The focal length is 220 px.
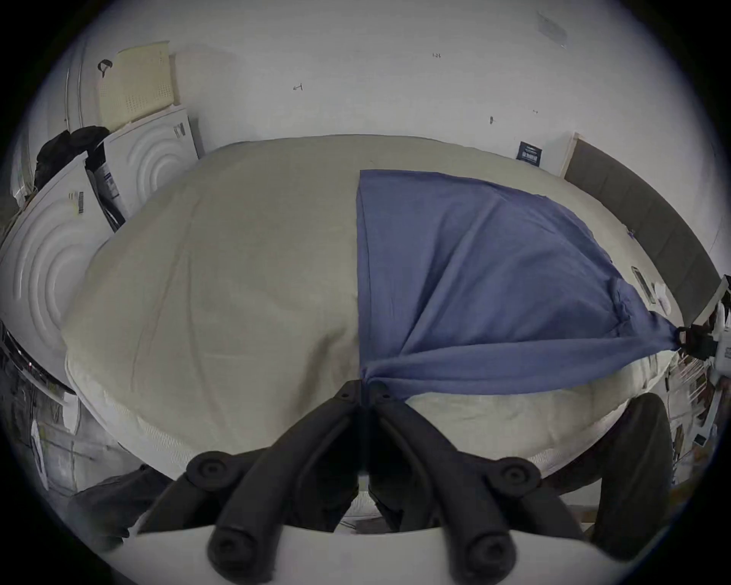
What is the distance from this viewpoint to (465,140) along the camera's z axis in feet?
2.85

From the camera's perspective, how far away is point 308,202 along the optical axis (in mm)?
338

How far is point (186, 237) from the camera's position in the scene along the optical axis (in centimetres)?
28.6

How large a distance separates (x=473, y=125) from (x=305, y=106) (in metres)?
0.85

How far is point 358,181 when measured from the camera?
384mm

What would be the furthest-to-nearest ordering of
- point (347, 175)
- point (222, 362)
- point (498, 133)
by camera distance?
point (498, 133)
point (347, 175)
point (222, 362)

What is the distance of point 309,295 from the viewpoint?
21.5cm

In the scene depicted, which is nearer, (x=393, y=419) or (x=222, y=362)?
(x=393, y=419)

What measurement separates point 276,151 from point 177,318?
0.69m

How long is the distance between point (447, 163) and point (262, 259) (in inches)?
23.37

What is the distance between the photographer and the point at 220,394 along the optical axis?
0.15m

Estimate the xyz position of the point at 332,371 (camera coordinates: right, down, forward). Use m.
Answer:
(-0.028, 0.065, 0.172)

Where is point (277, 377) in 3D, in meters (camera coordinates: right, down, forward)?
(-0.074, 0.071, 0.164)

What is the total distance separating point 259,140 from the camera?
86.7cm

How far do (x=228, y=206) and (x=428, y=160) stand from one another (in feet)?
1.78

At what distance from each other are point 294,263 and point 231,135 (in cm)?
120.1

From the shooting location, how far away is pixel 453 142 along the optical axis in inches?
34.75

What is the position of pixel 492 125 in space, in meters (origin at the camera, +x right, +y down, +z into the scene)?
(0.664, -0.882, 0.778)

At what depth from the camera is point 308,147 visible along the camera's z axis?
0.62 metres

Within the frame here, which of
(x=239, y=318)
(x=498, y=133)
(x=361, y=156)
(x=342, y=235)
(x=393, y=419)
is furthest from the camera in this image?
(x=498, y=133)

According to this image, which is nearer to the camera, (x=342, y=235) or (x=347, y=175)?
(x=342, y=235)

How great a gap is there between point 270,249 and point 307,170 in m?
0.30

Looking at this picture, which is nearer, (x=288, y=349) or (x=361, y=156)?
(x=288, y=349)
